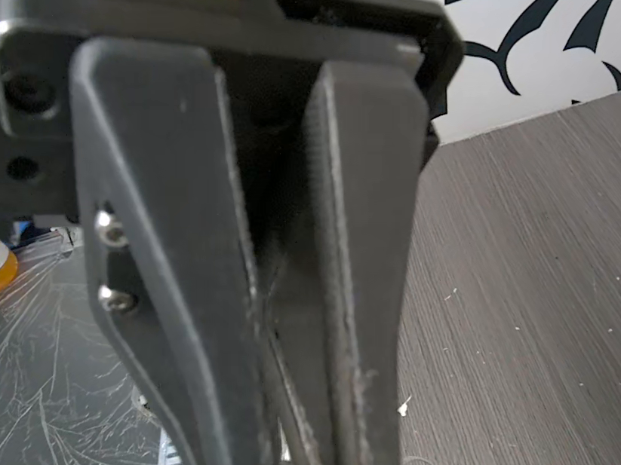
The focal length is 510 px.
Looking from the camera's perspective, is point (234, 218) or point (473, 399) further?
point (473, 399)

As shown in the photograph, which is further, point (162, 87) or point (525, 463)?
point (525, 463)

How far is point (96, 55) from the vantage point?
79 millimetres

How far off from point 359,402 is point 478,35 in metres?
0.662

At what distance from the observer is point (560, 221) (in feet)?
1.761

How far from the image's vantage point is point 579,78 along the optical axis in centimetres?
71.4

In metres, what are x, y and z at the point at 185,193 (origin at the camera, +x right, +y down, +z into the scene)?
(-0.019, -0.005, 0.078)

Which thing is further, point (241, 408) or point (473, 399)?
point (473, 399)

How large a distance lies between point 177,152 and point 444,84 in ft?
0.239

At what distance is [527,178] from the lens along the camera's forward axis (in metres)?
0.591

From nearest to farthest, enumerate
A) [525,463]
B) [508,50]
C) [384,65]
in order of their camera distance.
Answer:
[384,65], [525,463], [508,50]

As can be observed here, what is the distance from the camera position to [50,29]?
80 millimetres

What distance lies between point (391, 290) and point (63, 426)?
522 mm

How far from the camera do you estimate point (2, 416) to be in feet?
1.715

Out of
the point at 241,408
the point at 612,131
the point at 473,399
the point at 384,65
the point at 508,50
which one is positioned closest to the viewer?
the point at 241,408

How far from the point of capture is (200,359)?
73 millimetres

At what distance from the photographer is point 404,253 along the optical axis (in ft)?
0.292

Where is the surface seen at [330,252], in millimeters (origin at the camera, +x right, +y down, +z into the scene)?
(3, 4, 86)

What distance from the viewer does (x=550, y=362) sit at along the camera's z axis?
1.428 ft

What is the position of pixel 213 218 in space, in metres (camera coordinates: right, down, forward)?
(-0.015, -0.002, 0.078)

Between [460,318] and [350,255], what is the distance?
43.0cm

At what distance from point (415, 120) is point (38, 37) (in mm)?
64

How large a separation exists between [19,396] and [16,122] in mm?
558
